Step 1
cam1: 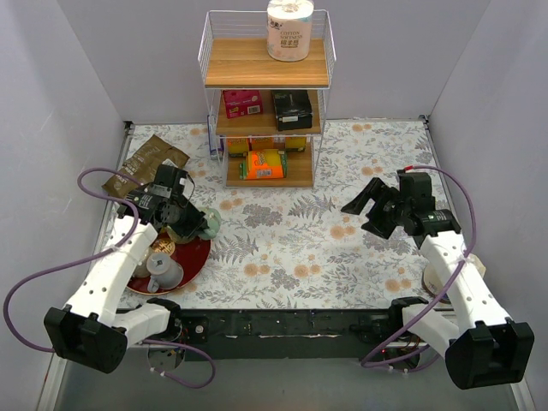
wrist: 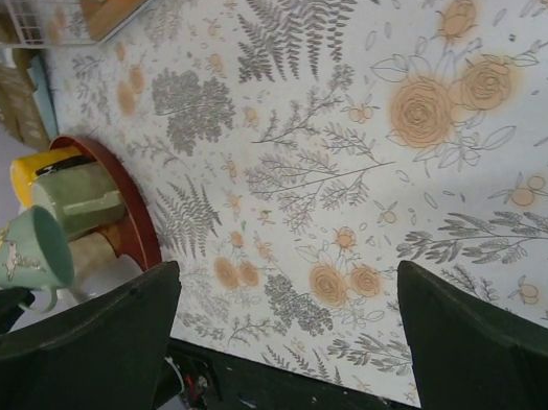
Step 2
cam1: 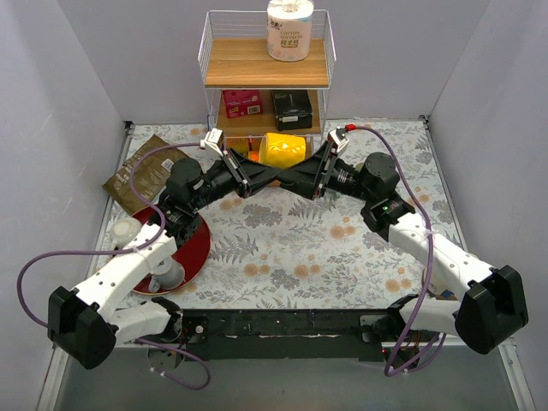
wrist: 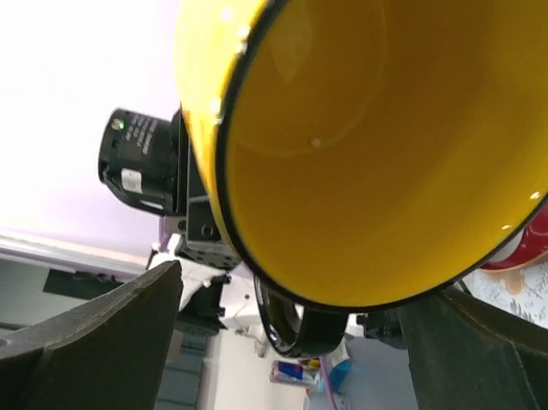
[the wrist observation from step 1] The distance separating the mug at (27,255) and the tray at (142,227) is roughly 14.7 cm.
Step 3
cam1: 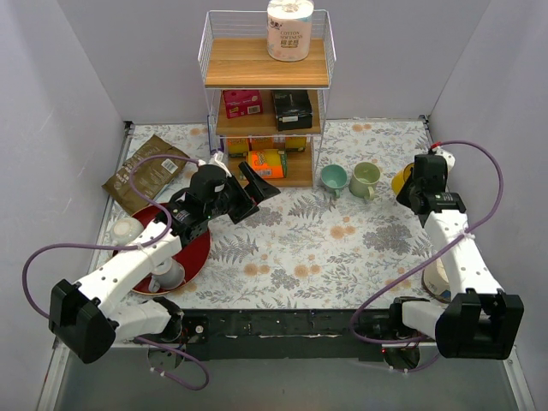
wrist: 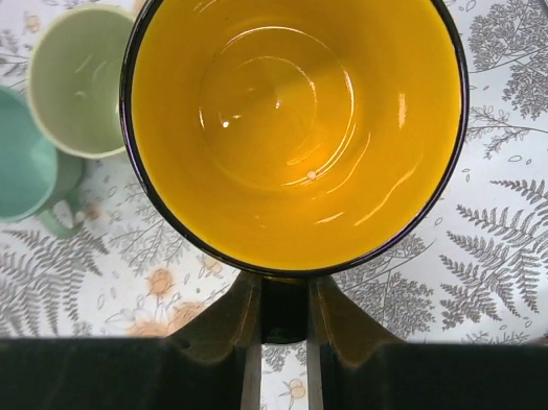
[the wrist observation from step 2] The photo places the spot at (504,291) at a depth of 49.1 cm.
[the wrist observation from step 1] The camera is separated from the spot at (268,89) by 33.5 cm.
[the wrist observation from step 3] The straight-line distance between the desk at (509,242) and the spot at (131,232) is 28.3 cm.
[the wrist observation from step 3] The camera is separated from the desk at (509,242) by 27.9 cm.
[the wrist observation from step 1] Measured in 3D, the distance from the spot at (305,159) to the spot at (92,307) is 25.0 cm.
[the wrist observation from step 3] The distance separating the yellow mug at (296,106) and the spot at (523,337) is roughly 24.9 cm.
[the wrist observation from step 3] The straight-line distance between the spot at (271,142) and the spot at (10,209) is 23.5 cm.
